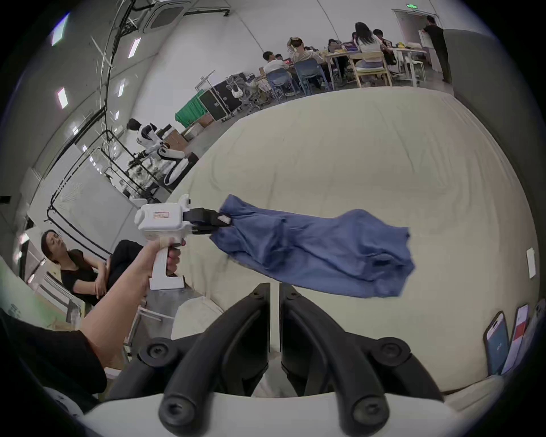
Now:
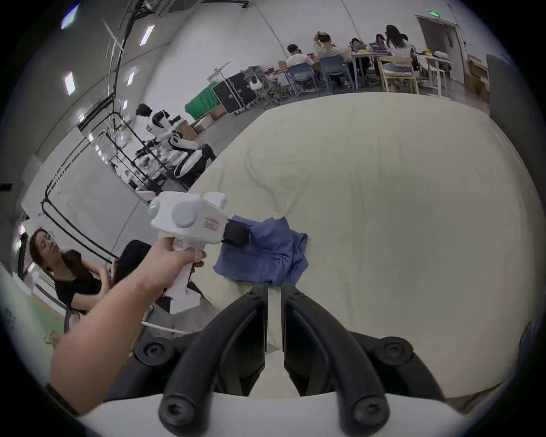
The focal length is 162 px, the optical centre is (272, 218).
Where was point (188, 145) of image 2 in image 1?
[175, 154]
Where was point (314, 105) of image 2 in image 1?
[274, 112]
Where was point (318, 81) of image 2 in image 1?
[296, 84]
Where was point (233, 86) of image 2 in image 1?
[218, 95]
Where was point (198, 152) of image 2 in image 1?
[185, 160]
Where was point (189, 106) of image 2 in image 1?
[179, 115]
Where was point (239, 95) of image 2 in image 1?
[224, 102]
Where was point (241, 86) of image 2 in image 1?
[226, 94]
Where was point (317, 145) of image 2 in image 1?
[259, 149]
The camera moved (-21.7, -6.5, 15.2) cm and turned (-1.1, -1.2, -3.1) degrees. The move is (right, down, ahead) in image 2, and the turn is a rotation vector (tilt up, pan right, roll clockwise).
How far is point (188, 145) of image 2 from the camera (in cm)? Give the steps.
Match in image 1: (175, 154)
Lens distortion: too large to triangulate
Depth ≈ 216.1 cm
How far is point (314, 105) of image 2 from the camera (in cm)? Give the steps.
Match in image 1: (274, 112)
Lens distortion: too large to triangulate
Depth ≈ 93.8 cm
